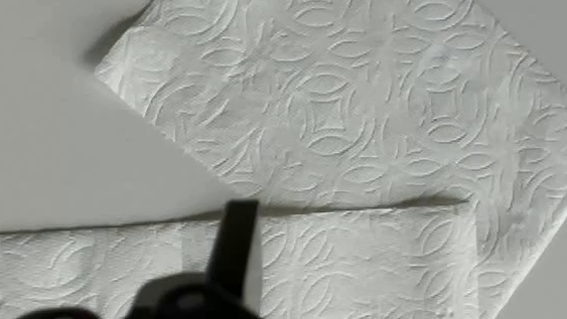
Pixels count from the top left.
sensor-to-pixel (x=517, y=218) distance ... 45 cm
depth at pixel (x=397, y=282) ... 44 cm
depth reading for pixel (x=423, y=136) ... 44 cm
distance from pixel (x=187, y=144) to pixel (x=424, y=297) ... 17 cm
